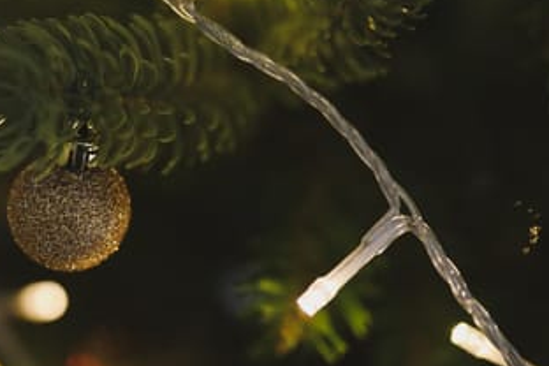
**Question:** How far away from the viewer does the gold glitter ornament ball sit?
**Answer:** Approximately 13.9 in.

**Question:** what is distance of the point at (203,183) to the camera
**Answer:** Approximately 17.9 in.

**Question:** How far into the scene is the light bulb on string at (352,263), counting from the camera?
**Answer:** Approximately 12.8 in.

